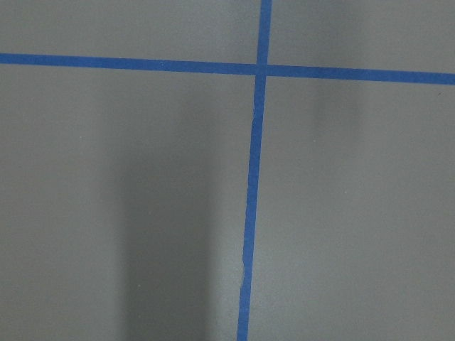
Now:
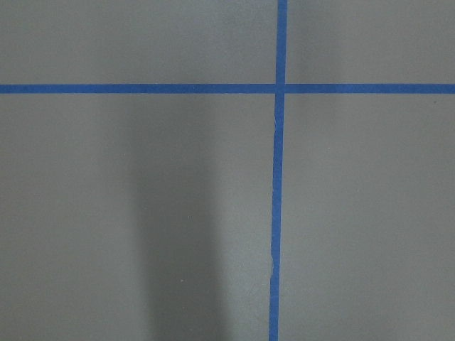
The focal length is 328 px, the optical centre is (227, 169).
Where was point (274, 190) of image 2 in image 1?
[249, 186]
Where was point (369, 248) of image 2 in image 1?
[355, 259]
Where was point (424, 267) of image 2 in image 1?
[417, 284]
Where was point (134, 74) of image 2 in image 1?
[95, 46]
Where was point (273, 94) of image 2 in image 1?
[253, 76]
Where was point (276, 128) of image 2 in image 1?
[255, 116]
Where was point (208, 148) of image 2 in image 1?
[176, 134]
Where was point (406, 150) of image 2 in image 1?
[402, 148]
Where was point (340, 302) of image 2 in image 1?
[319, 320]
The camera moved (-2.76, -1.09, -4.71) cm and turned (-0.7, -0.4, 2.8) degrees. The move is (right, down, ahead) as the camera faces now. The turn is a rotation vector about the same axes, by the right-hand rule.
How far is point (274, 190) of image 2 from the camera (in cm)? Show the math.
In image 1: (249, 186)
Lens distortion: small
With the camera's turn undone = (249, 186) rotated by (0.7, 0.4, -2.8) degrees = (252, 181)
Parallax in x = 252 − 274 = -22 px
Pixels from centre = 252 − 227 = 25 px
Depth = (focal length × move right − pixels from centre × move ahead) ÷ parallax = (328 × (-2.76) − 25 × (-4.71)) ÷ (-22) = (-905.28 − (-117.75)) ÷ (-22) = -787.53 ÷ (-22) = 35.8 cm
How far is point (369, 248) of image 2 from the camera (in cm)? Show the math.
In image 1: (355, 259)
Lens distortion: small
With the camera's turn undone = (355, 259) rotated by (0.7, 0.4, -2.8) degrees = (361, 249)
Parallax in x = 361 − 369 = -8 px, too small to triangulate
Estimated depth ≈ 35.8 cm
